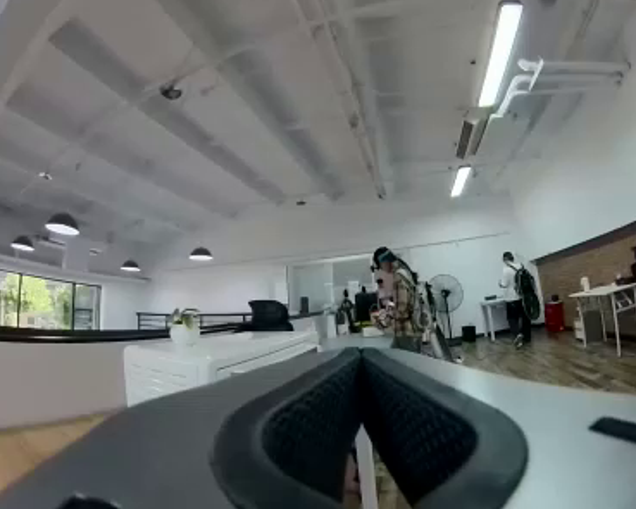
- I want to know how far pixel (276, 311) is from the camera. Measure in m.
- 1.74 metres.
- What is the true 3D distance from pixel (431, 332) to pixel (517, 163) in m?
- 3.68 metres.
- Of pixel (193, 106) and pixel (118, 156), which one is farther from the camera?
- Pixel (118, 156).
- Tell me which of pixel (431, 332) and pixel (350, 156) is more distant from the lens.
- Pixel (350, 156).
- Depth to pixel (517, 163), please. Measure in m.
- 3.56 metres.
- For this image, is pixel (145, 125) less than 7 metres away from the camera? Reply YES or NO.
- YES.
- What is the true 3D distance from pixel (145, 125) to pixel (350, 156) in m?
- 3.23 metres.
